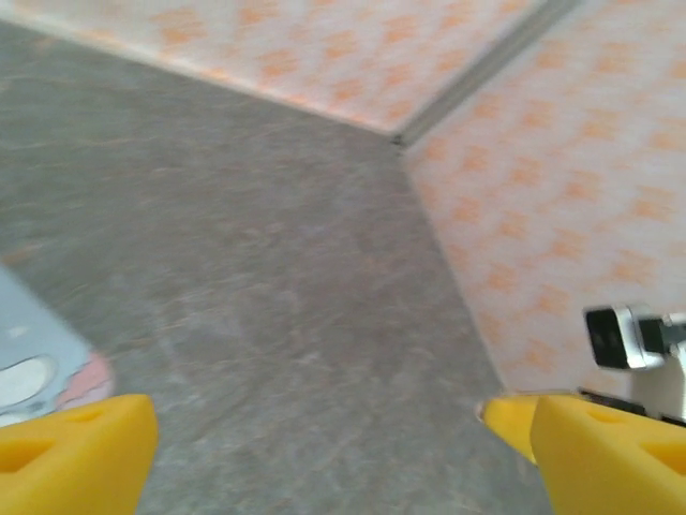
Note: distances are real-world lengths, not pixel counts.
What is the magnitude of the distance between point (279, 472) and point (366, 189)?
43.0cm

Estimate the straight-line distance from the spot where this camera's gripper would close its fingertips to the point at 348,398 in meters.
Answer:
0.369

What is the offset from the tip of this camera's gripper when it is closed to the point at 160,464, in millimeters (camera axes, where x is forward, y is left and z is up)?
(211, 131, -115)

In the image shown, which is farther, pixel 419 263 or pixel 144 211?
pixel 419 263

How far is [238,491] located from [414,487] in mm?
206

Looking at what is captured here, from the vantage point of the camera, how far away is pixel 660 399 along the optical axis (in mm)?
250

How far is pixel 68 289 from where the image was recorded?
32.0 centimetres

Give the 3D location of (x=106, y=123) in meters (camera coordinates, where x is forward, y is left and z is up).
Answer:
(0.411, 0.227, 0.132)

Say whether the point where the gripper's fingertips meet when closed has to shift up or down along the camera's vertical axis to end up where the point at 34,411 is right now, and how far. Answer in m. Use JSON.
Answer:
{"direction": "down", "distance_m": 0.043}

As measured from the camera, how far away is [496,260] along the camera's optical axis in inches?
29.53

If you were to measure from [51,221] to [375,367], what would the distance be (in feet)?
1.155

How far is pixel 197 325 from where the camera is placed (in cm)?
37.4

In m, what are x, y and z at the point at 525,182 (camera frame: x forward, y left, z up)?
(0.714, -0.320, 0.128)

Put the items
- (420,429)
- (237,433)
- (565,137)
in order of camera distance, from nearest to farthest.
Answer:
(237,433)
(420,429)
(565,137)

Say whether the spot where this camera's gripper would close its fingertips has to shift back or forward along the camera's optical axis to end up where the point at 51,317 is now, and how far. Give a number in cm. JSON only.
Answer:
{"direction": "forward", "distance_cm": 14.3}

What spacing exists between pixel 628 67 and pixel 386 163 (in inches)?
14.96

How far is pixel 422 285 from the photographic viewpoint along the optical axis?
25.01 inches

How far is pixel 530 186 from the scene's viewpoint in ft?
2.322

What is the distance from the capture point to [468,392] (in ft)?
1.927

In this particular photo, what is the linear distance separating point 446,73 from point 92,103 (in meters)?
0.580

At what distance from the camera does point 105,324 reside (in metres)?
0.325

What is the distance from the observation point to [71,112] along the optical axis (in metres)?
0.391

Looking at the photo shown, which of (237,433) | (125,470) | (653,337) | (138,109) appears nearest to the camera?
(125,470)

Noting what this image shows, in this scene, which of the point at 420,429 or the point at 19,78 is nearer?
the point at 19,78

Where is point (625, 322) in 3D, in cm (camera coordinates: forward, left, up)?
(26.5, -18.2, -4.0)

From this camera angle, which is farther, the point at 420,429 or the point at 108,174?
the point at 420,429

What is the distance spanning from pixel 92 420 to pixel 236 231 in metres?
0.385
